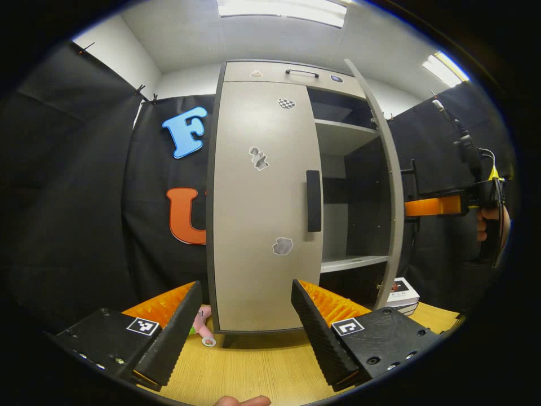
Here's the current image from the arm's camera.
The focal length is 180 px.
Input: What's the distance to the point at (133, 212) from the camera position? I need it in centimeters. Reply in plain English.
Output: The point at (133, 212) sits 63.9 centimeters from the camera.
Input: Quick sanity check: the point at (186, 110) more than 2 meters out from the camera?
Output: No
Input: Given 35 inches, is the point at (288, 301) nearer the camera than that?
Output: Yes
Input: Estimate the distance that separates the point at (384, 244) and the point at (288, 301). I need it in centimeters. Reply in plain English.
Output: The actual distance between the point at (384, 244) and the point at (288, 301) is close to 32.0 centimeters.
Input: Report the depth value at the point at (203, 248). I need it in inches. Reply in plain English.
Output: From the lens, the point at (203, 248) is about 27.2 inches away.
